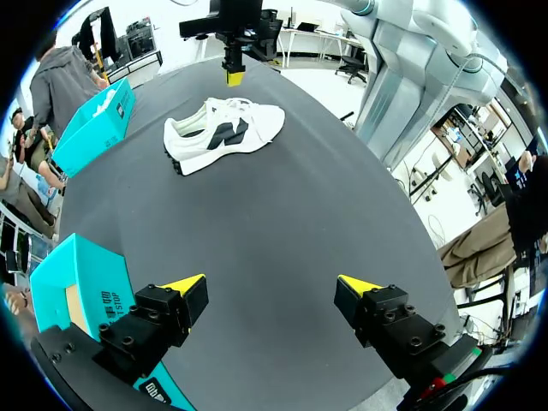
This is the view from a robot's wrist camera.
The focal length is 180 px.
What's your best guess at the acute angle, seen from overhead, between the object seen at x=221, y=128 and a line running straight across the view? 26°
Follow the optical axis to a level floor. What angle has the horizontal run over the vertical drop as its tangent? 28°
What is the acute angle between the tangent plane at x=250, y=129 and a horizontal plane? 54°
